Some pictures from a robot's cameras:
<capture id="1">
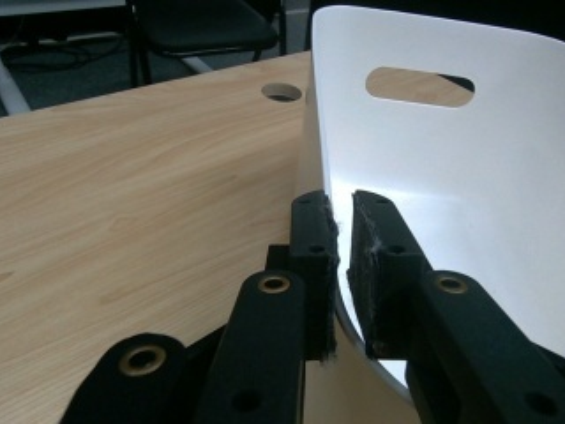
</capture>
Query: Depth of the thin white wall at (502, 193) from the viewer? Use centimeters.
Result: 28.7
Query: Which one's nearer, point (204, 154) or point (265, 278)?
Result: point (265, 278)
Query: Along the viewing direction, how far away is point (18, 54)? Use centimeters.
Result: 171.4
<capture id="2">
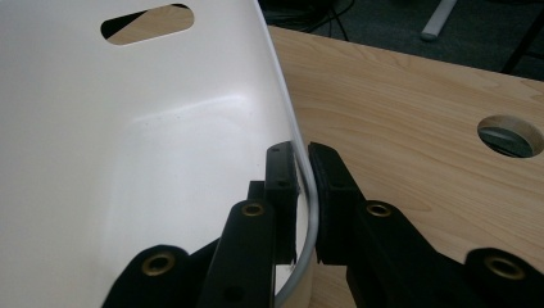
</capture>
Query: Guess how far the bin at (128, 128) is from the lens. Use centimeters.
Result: 29.2
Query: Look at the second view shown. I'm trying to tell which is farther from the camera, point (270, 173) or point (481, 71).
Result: point (481, 71)
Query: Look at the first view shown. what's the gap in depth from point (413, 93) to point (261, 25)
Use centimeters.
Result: 60.1
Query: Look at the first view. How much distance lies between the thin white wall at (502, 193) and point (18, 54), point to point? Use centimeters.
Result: 204.9
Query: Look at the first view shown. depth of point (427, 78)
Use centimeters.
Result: 54.9
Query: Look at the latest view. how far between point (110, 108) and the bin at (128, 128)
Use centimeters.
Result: 2.7
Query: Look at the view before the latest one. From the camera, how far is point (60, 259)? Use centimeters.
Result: 26.7
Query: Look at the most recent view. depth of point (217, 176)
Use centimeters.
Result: 24.8
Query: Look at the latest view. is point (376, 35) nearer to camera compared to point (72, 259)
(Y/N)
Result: N
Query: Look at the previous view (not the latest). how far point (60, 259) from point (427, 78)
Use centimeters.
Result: 51.3
